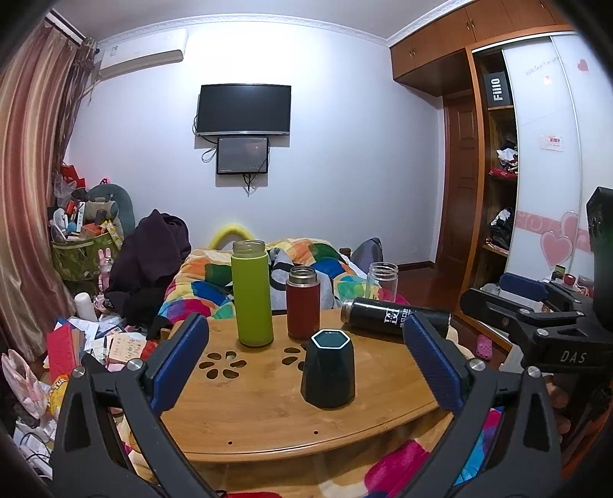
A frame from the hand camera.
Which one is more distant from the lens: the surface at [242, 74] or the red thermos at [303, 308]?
the surface at [242, 74]

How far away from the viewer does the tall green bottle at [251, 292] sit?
36.7 centimeters

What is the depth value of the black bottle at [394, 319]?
38.9 centimeters

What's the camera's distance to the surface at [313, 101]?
174.6 centimeters

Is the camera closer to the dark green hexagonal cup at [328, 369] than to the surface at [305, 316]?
yep

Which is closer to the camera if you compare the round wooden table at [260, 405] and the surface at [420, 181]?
the round wooden table at [260, 405]

